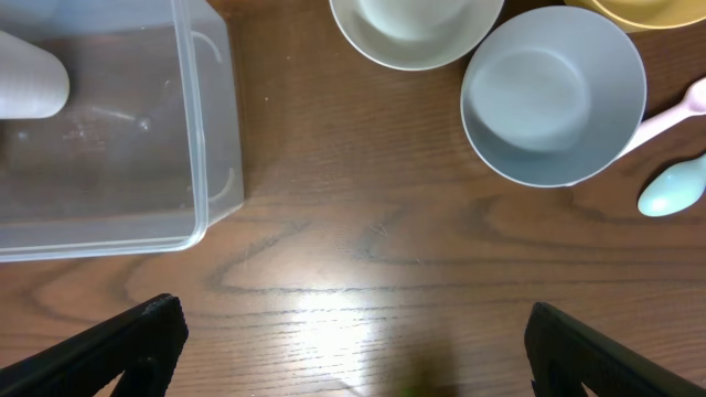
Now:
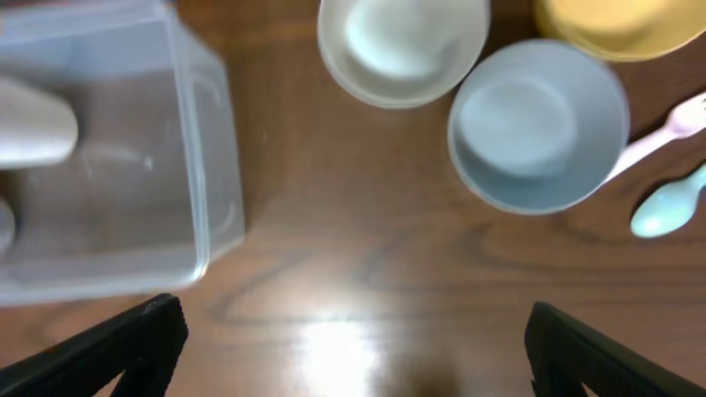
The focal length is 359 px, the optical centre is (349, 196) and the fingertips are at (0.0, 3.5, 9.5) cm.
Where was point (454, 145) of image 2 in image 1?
[464, 116]
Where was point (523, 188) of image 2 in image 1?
[531, 163]
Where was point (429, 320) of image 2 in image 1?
[427, 294]
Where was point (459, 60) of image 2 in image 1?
[474, 24]
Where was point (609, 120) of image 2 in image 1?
[626, 94]
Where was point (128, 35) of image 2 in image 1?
out of view
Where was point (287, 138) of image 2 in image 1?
[290, 100]
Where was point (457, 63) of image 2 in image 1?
[472, 28]
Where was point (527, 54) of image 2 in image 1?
[547, 20]
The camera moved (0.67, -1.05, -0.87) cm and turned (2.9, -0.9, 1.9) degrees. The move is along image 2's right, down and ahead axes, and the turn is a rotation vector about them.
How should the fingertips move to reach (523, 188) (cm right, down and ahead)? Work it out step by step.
Match in image 1: (531, 163)
Lens distortion: small
Without the rotation = (531, 163) rotated by (-2.9, 0.9, -1.9) degrees = (537, 175)
Shift in x = 537 − 523 = 14 px
Pixels from centre = 537 − 349 = 188 px
Depth = (focal length × move right − pixels from centre × move ahead) / shift = (359 × 0.67 − 188 × (-0.87)) / 14 = (240.53 − (-163.56)) / 14 = 404.09 / 14 = 28.9 cm
Right of the camera = (x − centre x) × depth / focal length = (523 − 349) × 28.9 / 359 = 14.0 cm
Down from the camera = (y − centre y) × depth / focal length = (188 − 196) × 28.9 / 359 = -0.6 cm
From the fingertips = (right, down, depth) − fingertips = (14.0, -0.6, 28.9) − (0.0, 3.5, 9.5) = (14.0, -4.1, 19.4) cm
Between the fingers? no
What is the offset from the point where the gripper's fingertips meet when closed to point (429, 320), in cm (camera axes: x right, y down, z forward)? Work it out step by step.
Match in image 1: (427, 294)
Lens distortion: small
Without the rotation = (427, 294) rotated by (-2.9, 0.9, -1.9) degrees = (438, 311)
Shift in x = 438 − 429 = 9 px, too small to triangulate
Depth by eye ≈ 31.3 cm
Right of the camera = (x − centre x) × depth / focal length = (429 − 349) × 31.3 / 359 = 7.0 cm
Down from the camera = (y − centre y) × depth / focal length = (320 − 196) × 31.3 / 359 = 10.8 cm
From the fingertips = (right, down, depth) − fingertips = (7.0, 10.8, 31.3) − (0.0, 3.5, 9.5) = (7.0, 7.3, 21.8) cm
Between the fingers? no
